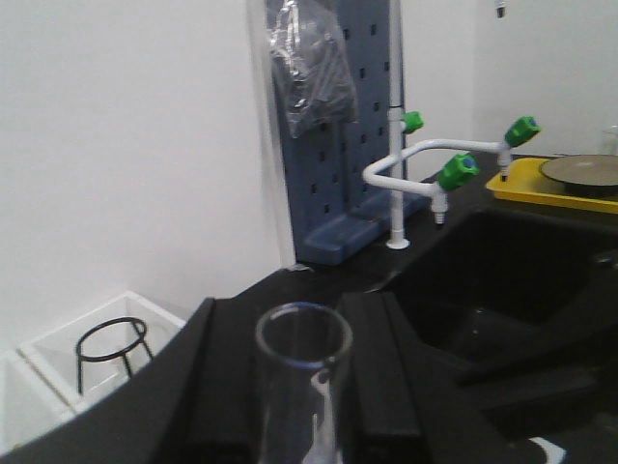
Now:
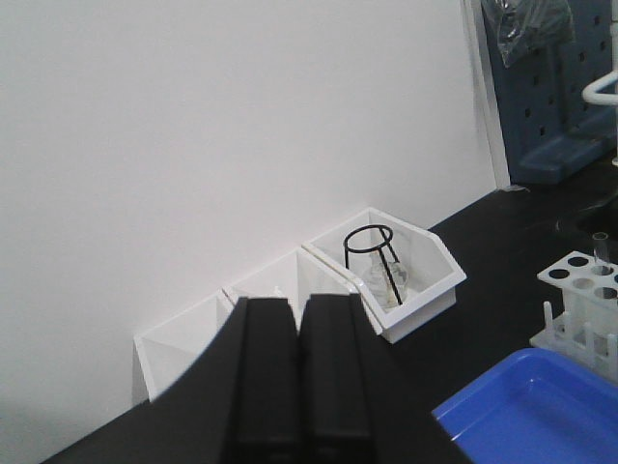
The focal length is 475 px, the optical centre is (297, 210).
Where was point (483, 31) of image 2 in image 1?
[271, 97]
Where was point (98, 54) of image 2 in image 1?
out of view
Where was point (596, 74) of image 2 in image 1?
[374, 157]
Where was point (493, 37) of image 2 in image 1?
[282, 104]
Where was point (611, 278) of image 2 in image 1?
hidden
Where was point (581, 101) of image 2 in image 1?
[362, 181]
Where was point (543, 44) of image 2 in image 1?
[328, 120]
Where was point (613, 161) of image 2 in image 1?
[387, 243]
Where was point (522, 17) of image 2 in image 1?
[311, 89]
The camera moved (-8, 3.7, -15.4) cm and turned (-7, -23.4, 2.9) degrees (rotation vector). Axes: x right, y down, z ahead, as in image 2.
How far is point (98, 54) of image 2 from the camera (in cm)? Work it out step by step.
Match in image 1: out of view, so can't triangulate
Depth ~ 64.7 cm
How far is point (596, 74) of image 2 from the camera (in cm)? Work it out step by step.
Match in image 1: (374, 157)
Lens distortion: small
With the camera's turn undone = (374, 157) rotated by (7, 23.4, -2.9) degrees = (601, 71)
Disparity in x = 601 - 596 = 5 px, too small to triangulate
Depth ~ 105.0 cm
